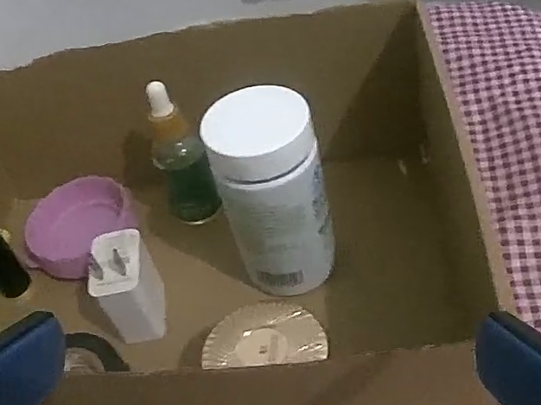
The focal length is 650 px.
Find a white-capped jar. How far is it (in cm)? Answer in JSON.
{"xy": [256, 134], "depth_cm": 28.8}
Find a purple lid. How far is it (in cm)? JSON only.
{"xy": [87, 208], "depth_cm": 40.8}
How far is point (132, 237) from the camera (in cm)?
33.9
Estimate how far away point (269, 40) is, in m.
0.364
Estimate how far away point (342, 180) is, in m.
0.408
